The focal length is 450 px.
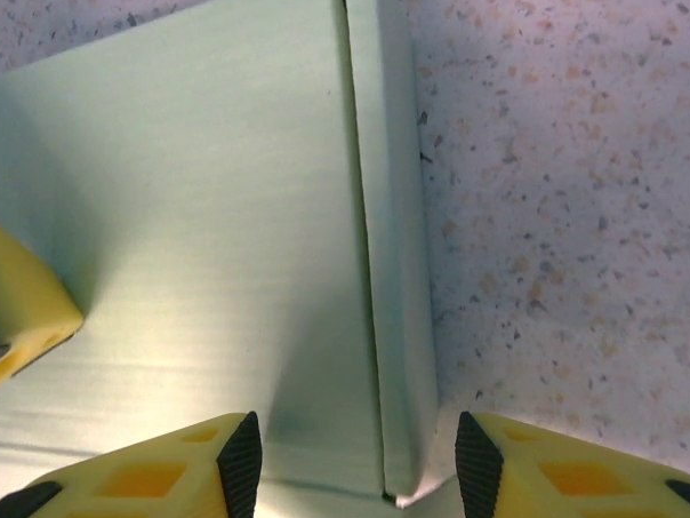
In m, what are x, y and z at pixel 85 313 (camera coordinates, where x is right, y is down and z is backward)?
(-0.066, 0.014, -0.114)

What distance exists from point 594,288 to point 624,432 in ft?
0.117

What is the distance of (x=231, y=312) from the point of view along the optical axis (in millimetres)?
98

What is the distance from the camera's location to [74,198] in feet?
0.369

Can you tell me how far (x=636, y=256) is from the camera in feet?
0.331

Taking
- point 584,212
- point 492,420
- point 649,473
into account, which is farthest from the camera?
point 584,212

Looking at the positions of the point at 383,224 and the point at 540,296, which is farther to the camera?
the point at 540,296

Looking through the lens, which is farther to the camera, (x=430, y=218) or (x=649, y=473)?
(x=430, y=218)

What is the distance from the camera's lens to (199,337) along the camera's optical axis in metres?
0.101

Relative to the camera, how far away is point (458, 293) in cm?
11.7

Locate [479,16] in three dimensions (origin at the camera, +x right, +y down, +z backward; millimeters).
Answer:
(33, -59, -109)

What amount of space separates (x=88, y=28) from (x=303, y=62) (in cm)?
11.5

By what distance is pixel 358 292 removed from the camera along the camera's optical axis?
0.087m

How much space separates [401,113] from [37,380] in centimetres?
11.9

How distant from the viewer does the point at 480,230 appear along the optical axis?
0.113 meters

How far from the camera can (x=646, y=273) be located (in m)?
0.101

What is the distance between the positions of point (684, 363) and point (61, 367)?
0.507 ft

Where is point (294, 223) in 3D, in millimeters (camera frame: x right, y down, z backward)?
(-10, -7, -89)

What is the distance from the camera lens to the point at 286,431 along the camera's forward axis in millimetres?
92

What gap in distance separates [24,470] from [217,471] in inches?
3.86

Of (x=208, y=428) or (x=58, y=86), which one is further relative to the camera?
(x=58, y=86)

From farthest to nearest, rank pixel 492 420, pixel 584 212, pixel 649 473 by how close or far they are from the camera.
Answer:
pixel 584 212 > pixel 492 420 > pixel 649 473

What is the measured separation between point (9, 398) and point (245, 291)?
88 millimetres
